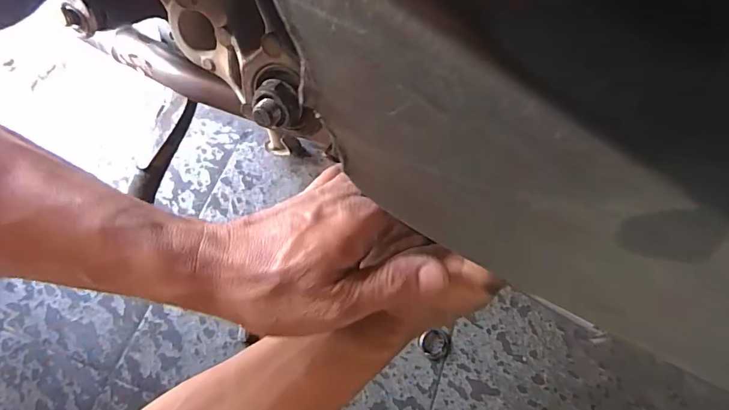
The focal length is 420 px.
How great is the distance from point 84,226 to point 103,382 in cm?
28.8

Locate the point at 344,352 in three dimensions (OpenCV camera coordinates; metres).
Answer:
(-0.011, 0.086, 0.242)

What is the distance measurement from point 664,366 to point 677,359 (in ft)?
0.04

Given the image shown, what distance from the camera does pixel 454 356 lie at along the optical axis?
39.5cm

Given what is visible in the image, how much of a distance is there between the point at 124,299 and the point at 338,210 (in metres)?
0.33

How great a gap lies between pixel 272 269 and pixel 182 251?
0.04 metres

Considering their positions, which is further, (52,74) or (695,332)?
(52,74)

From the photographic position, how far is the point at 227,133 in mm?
507

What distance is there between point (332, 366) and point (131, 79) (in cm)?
53.9

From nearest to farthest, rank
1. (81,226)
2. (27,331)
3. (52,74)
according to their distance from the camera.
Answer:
(81,226), (27,331), (52,74)

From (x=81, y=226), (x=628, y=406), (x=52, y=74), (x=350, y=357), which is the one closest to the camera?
(x=81, y=226)

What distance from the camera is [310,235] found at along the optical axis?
0.21 metres

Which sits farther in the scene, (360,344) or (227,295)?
(360,344)

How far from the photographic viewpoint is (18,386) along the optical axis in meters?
0.40

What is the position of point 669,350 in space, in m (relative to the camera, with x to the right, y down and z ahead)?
(0.283, 0.135, 0.385)

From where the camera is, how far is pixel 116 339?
41.4cm

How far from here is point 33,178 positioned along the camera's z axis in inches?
7.71

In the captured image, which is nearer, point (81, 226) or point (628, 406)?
point (81, 226)

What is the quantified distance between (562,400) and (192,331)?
1.174 ft

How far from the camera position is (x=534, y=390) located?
381 mm

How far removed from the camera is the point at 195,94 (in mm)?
268

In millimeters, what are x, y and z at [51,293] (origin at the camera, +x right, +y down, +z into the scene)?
(-328, 93, 435)

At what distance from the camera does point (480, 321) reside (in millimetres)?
407
